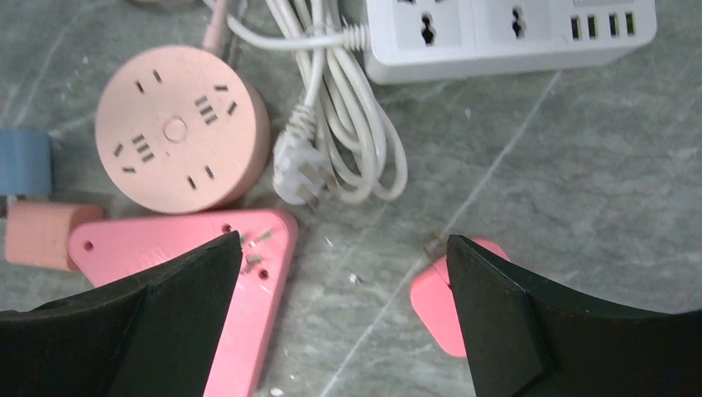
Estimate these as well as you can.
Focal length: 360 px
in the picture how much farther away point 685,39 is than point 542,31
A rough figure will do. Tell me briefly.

The range offset of point 685,39 beyond point 542,31 is 32 mm.

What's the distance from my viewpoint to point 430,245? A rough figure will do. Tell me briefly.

The picture puts point 430,245 at a depth of 235 mm.

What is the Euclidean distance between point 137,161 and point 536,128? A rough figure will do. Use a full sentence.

The actual distance between point 137,161 and point 536,128 is close to 249 mm.

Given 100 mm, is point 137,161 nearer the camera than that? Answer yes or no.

no

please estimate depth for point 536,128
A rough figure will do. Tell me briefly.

Point 536,128 lies at roughly 230 mm from the camera.

